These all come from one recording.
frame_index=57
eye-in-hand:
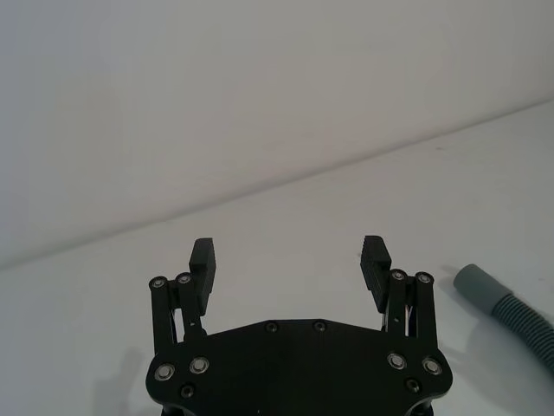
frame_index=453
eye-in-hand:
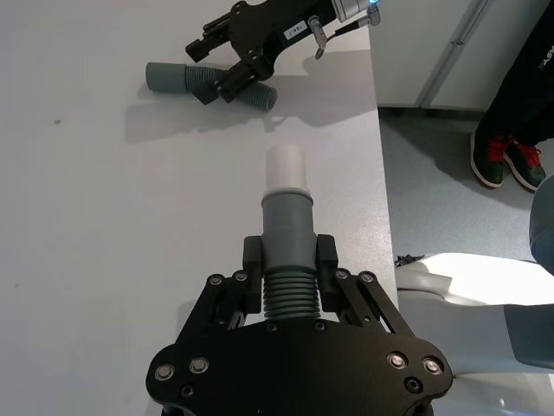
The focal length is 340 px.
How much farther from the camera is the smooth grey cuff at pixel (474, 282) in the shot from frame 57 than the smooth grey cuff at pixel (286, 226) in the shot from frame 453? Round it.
0.11 meters
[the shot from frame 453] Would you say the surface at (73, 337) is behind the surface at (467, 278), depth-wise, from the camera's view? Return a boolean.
False
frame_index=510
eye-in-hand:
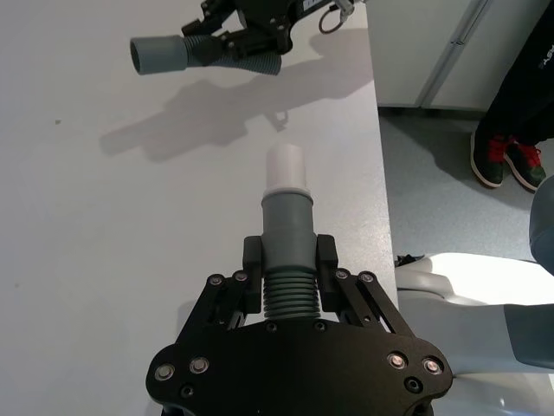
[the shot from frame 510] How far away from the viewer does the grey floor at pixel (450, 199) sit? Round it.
1.17 meters
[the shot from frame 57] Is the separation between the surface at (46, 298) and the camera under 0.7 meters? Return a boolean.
True
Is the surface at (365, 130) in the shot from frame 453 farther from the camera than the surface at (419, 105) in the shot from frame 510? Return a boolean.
False
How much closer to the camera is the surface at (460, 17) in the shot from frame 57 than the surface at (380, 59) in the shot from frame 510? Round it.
0.63 meters
